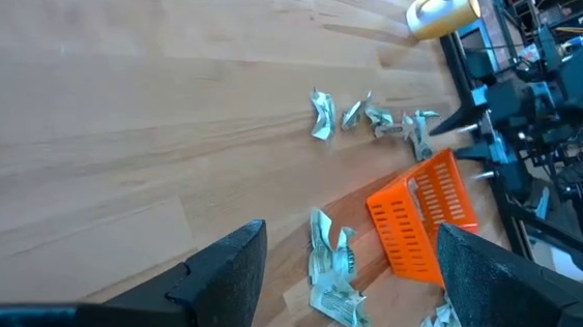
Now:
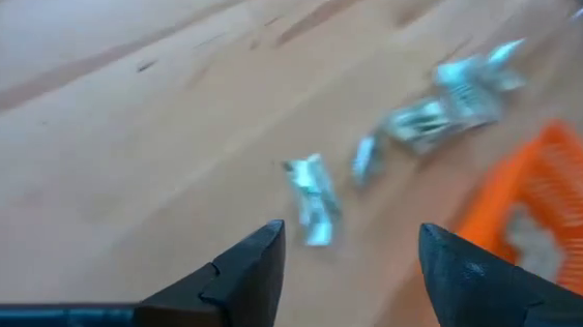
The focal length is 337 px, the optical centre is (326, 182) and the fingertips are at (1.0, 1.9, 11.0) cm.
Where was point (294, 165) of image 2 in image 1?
[318, 92]
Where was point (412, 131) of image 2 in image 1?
[376, 119]
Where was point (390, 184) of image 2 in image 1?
[357, 140]
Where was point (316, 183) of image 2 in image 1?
[328, 105]
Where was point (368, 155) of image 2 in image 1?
[352, 113]
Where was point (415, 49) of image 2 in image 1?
[385, 83]
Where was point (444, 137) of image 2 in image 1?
[389, 134]
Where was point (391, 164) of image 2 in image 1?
[361, 128]
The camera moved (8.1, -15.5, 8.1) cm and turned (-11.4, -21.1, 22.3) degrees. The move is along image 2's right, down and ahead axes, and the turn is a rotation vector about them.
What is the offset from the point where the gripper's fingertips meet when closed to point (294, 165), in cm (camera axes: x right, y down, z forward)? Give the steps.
In image 1: (318, 92)
Lens distortion: small
Without the rotation = (318, 92) rotated by (11.4, 21.1, -22.3) degrees = (395, -4)
Parallax in y = -4 - 165 = -169 px
Pixels from centre = -4 - 182 = -186 px
Depth = (focal length * move down - pixels from centre * move ahead) / parallax = (337 * (-15.5) - (-186) * 8.1) / (-169) = (-5223.5 - (-1506.6)) / (-169) = -3716.9 / (-169) = 22.0 cm
Right of the camera = (x - centre x) * depth / focal length = (294 - 326) * 22.0 / 337 = -2.1 cm
Down from the camera = (y - centre y) * depth / focal length = (165 - 182) * 22.0 / 337 = -1.1 cm
From the fingertips = (right, down, depth) - fingertips = (-2.1, -1.1, 22.0) - (1.0, 1.9, 11.0) = (-3.1, -3.0, 11.0) cm
Would closing now pinch that exact spot? no
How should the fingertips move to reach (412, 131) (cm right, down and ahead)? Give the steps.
In image 1: (376, 119)
Lens distortion: small
Without the rotation = (376, 119) rotated by (11.4, 21.1, -22.3) degrees = (472, -10)
Parallax in y = -10 - 131 = -141 px
Pixels from centre = -10 - 182 = -192 px
Depth = (focal length * move down - pixels from centre * move ahead) / parallax = (337 * (-15.5) - (-192) * 8.1) / (-141) = (-5223.5 - (-1555.2)) / (-141) = -3668.3 / (-141) = 26.0 cm
Right of the camera = (x - centre x) * depth / focal length = (412 - 326) * 26.0 / 337 = 6.6 cm
Down from the camera = (y - centre y) * depth / focal length = (131 - 182) * 26.0 / 337 = -3.9 cm
From the fingertips = (right, down, depth) - fingertips = (6.6, -3.9, 26.0) - (1.0, 1.9, 11.0) = (5.6, -5.8, 15.0) cm
Would closing now pinch that exact spot? no
